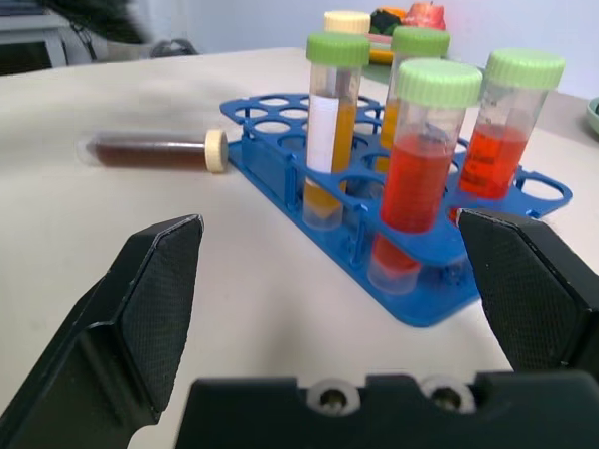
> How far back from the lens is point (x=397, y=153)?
7.1 inches
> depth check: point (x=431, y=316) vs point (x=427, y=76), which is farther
Point (x=431, y=316)
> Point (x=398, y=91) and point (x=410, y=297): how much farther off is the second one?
1.6 inches
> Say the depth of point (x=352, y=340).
7.5 inches
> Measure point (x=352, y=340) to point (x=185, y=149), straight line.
7.7 inches
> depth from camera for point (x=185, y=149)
11.9 inches
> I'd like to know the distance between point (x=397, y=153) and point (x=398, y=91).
1.1 inches
